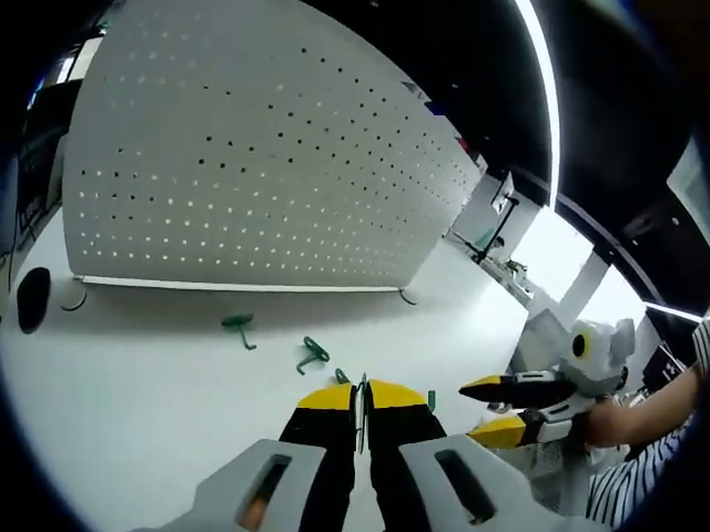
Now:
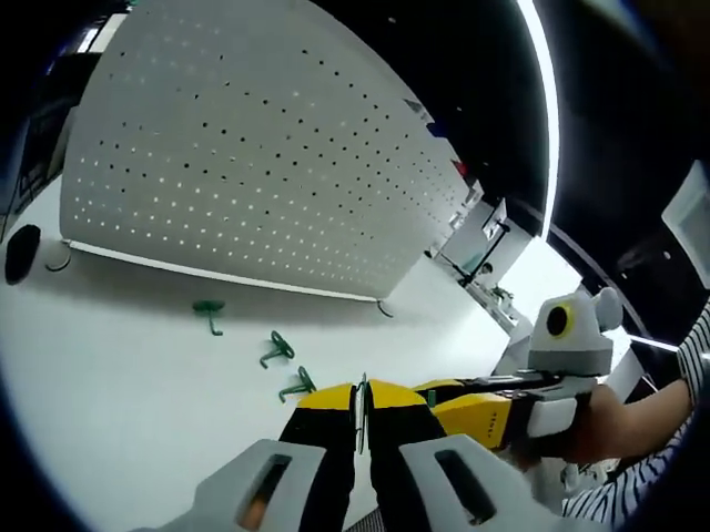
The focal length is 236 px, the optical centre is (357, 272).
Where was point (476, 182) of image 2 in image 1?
[479, 156]
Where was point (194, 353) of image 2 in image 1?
[231, 371]
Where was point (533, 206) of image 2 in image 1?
[537, 176]
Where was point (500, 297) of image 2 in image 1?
[515, 270]
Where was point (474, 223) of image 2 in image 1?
[482, 198]
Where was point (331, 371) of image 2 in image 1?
[365, 368]
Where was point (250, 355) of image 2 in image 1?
[285, 363]
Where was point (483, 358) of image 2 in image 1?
[504, 335]
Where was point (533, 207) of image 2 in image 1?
[537, 177]
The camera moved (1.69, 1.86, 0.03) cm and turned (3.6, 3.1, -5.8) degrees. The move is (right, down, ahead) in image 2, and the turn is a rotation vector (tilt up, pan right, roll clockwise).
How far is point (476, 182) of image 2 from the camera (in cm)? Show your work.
Same point in image 1: (479, 156)
Lens distortion: too large to triangulate
Estimated depth ≈ 387.1 cm
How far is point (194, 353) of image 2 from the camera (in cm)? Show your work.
Same point in image 1: (231, 371)
Lens distortion: too large to triangulate
Estimated depth ≈ 20.2 cm
